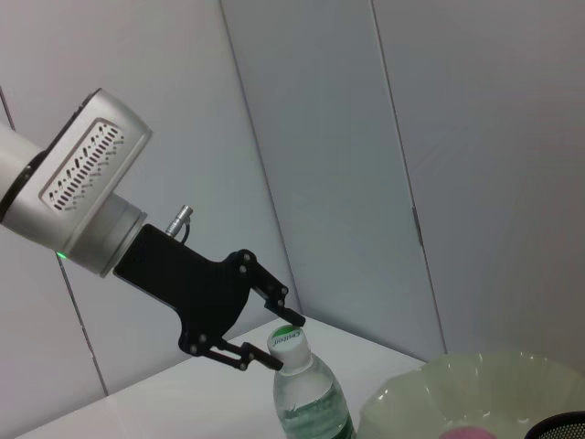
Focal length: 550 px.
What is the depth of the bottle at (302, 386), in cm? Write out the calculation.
Actual size ≈ 5.8 cm
Edges: (274, 395), (335, 377)
Size in the image = √((335 − 274)² + (395 − 377)²) = 64 px
Depth = focal length × actual size / size in the image = 550 × 5.8 / 64 = 49.8 cm
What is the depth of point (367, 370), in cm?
72.3
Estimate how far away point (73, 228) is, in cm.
38.5
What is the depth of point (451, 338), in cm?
64.9
